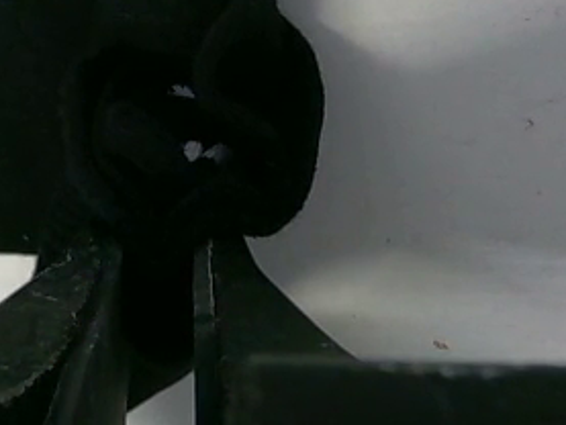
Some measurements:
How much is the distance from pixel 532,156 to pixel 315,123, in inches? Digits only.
1.4
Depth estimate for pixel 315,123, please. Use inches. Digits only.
5.4
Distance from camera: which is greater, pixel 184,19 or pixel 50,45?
pixel 50,45
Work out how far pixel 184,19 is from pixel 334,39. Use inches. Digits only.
1.0
